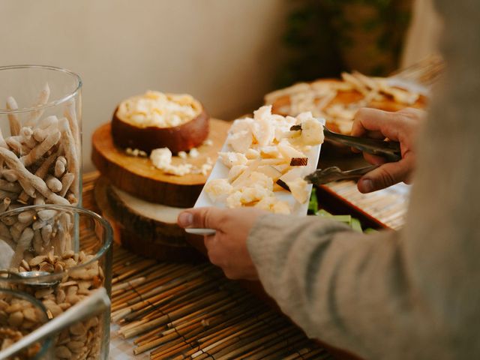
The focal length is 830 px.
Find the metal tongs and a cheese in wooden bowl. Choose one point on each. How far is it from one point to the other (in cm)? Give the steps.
Metal tongs: at (364, 144), depth ≈ 109.3 cm
Cheese in wooden bowl: at (160, 122), depth ≈ 126.9 cm
Gap in the image plane ≈ 29.0 cm
Depth gap = 126.9 - 109.3 = 17.6 cm
Straight-line distance = sqrt(gap in the image plane^2 + depth gap^2) = sqrt(29.0^2 + 17.6^2) = 33.9 cm
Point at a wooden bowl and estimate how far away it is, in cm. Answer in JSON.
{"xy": [160, 134], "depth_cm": 126.0}
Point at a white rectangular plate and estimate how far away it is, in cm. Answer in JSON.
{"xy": [280, 195], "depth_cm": 102.2}
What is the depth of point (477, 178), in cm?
72.7
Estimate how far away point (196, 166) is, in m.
1.26
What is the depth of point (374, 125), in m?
1.12
